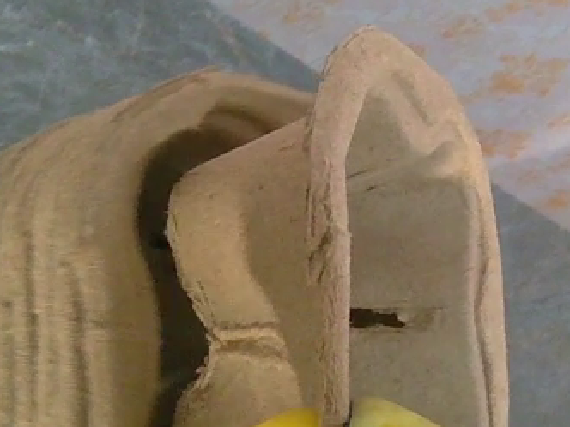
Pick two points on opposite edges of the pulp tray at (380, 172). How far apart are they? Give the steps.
Real size ≈ 6.3 cm
Edges: (172, 249), (498, 252)
Size in pixels = √((498 - 172)² + (252 - 249)²) = 326 px
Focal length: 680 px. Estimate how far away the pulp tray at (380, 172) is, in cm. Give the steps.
Depth = focal length · real size / size in pixels = 680 · 6.3 / 326 = 13.1 cm
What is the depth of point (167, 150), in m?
0.124
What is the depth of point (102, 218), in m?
0.111
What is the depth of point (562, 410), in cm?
59.2
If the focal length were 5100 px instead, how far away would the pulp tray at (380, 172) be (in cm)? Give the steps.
Depth = focal length · real size / size in pixels = 5100 · 6.3 / 326 = 98.6 cm
